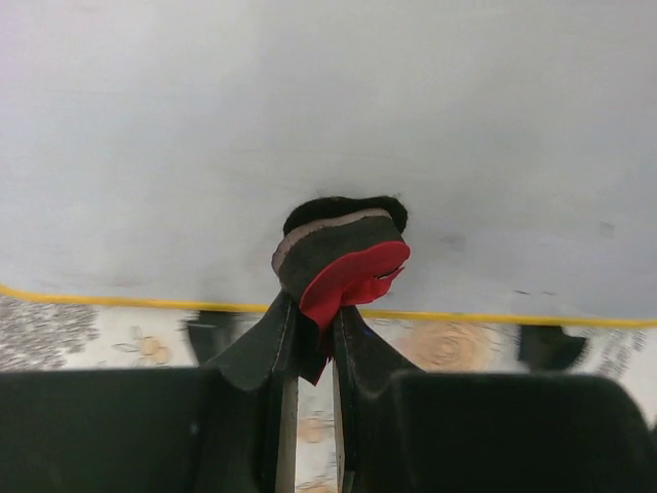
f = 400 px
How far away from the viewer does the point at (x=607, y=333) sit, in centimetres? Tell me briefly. The point at (x=607, y=333) sits 19.4 cm from the camera.
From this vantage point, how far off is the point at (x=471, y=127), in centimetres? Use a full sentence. The z-distance from the camera to the point at (x=471, y=127) is 10.7 cm.
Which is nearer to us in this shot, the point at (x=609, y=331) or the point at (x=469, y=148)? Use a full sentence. Measured from the camera, the closer of the point at (x=609, y=331) and the point at (x=469, y=148) is the point at (x=469, y=148).
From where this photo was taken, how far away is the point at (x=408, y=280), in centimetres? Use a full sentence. In this image, the depth of the point at (x=408, y=280) is roughly 15.1 cm.
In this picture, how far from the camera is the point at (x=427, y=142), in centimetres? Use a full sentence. The point at (x=427, y=142) lies at roughly 11.0 cm from the camera.
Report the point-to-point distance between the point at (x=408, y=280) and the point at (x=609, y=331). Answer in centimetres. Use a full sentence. The distance of the point at (x=408, y=280) from the point at (x=609, y=331) is about 12.0 cm.
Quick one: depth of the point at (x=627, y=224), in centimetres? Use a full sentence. The distance between the camera and the point at (x=627, y=224) comes out to 12.5 cm.
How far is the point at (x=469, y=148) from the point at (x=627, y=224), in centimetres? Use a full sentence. Going straight from the point at (x=469, y=148) to the point at (x=627, y=224) covers 6.0 cm.
